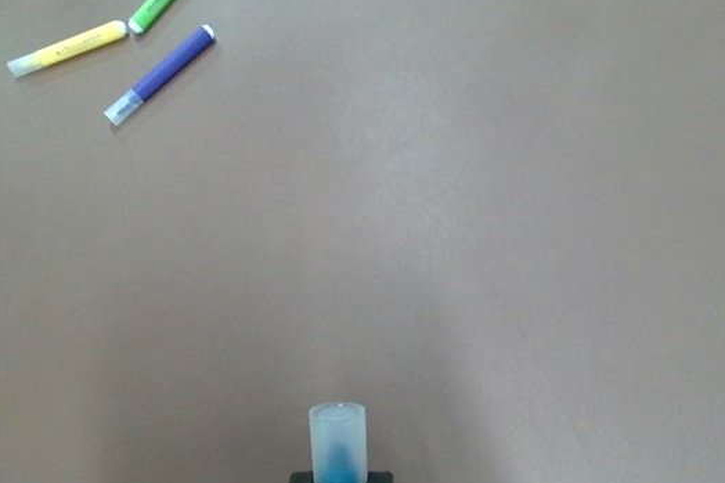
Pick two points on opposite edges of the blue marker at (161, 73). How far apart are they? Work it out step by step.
True size ≈ 12.9 cm
Endpoints: (110, 118), (211, 30)
Apparent size = √((211 − 110)² + (118 − 30)²) = 134 px
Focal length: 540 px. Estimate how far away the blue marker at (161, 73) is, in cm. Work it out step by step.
Depth = focal length × true size ÷ apparent size = 540 × 12.9 ÷ 134 = 52.0 cm
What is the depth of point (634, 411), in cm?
32.1
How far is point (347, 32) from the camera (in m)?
0.490
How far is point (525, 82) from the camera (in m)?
0.428
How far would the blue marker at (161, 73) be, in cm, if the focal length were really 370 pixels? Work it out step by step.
Depth = focal length × true size ÷ apparent size = 370 × 12.9 ÷ 134 = 35.6 cm
